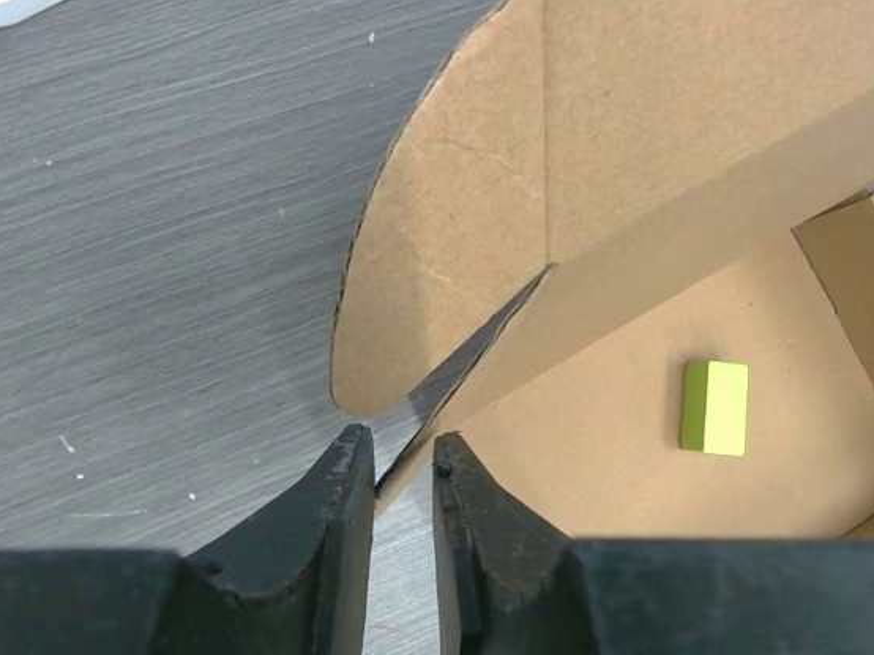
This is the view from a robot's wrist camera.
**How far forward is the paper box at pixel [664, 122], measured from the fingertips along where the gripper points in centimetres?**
Measured along the approach axis, the fingertips are short of the paper box by 2.6cm.

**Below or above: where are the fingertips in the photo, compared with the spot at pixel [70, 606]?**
The fingertips appear above the spot at pixel [70, 606] in the photo.

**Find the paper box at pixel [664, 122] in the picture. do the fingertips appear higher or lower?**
In the picture, the fingertips appear lower than the paper box at pixel [664, 122].

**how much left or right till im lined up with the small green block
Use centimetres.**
The left/right gap between the gripper fingers and the small green block measures 16.8cm right.

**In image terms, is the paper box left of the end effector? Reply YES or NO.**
NO

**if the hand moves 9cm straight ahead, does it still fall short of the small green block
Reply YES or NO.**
YES

